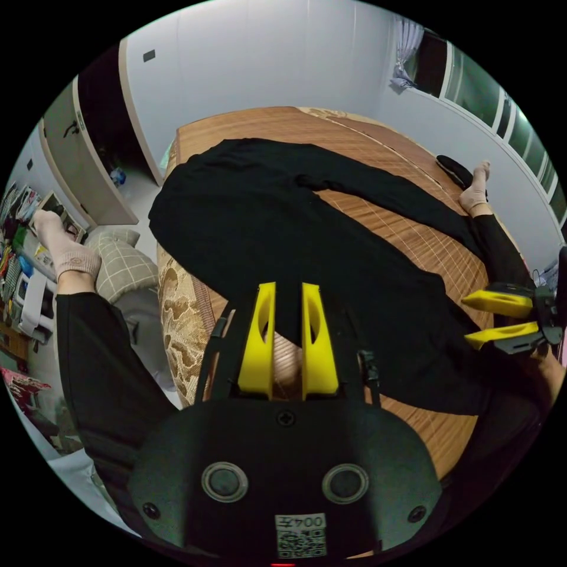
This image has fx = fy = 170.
Give me the range from the camera to pixel column 381, row 334.
(1) 21 cm
(2) 10 cm
Answer:
(1) 21 cm
Give me the range from the camera to pixel column 417, row 368.
(1) 19 cm
(2) 11 cm
(3) 31 cm
Answer:
(1) 19 cm
Give me the range from the camera to pixel column 348, row 253.
(1) 13 cm
(2) 26 cm
Answer:
(2) 26 cm
Give me the range from the camera to pixel column 318, row 276.
(1) 34 cm
(2) 24 cm
Answer:
(2) 24 cm
